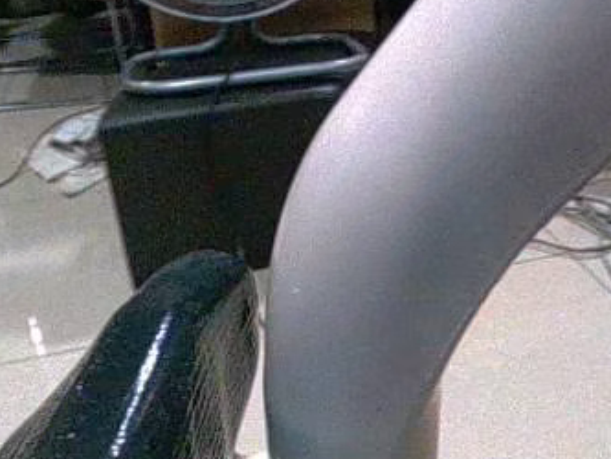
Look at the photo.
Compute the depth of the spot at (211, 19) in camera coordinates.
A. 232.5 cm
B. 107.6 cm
B. 107.6 cm
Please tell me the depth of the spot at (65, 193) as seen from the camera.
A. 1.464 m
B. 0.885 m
A. 1.464 m
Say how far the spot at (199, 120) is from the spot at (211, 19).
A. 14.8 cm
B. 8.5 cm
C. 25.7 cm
A. 14.8 cm
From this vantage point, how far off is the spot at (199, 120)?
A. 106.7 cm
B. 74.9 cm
A. 106.7 cm
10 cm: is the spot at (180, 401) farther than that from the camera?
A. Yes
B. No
B. No
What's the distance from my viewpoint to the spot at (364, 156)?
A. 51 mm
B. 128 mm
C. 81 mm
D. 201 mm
C. 81 mm
